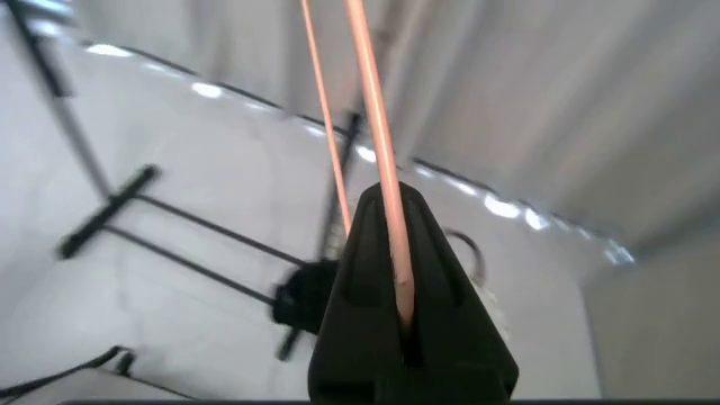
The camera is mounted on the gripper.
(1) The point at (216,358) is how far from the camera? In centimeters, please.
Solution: 101.4 centimeters
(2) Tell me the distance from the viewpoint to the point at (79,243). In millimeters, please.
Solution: 1079 millimeters
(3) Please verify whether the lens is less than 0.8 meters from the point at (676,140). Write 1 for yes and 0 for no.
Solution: 0
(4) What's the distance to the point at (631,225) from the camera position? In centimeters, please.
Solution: 156.8 centimeters
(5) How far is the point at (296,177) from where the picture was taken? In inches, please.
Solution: 57.5 inches
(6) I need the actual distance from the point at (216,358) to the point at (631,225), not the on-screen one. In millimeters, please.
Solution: 1716 millimeters
